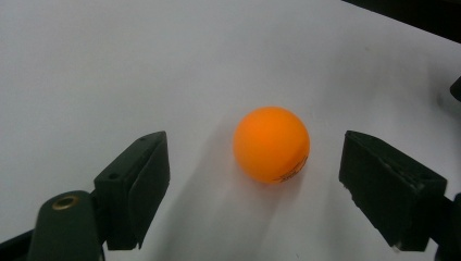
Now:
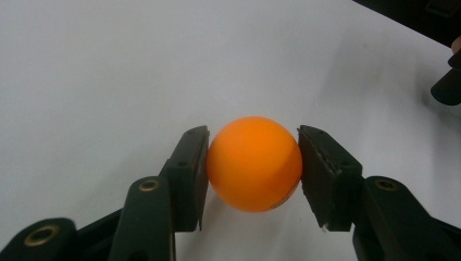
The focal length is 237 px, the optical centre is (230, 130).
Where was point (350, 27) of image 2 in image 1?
[351, 31]
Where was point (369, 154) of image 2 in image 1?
hidden
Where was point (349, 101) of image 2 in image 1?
[351, 108]
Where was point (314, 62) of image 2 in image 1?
[311, 68]
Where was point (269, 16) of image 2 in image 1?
[262, 25]
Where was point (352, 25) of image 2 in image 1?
[353, 29]
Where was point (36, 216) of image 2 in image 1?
out of view
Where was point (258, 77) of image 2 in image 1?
[248, 87]
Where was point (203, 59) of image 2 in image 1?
[190, 71]
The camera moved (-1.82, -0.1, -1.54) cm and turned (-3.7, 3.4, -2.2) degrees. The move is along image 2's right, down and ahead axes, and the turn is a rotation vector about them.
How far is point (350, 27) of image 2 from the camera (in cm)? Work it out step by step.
Match in image 1: (351, 31)
Lens distortion: small
Without the rotation = (351, 31) rotated by (3.7, -3.4, 2.2) degrees = (341, 20)
Parallax in x = 341 - 350 = -9 px, too small to triangulate
Depth by eye: about 27.0 cm
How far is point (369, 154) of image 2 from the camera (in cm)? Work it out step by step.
Match in image 1: hidden, so can't triangulate
Depth by eye: about 17.7 cm
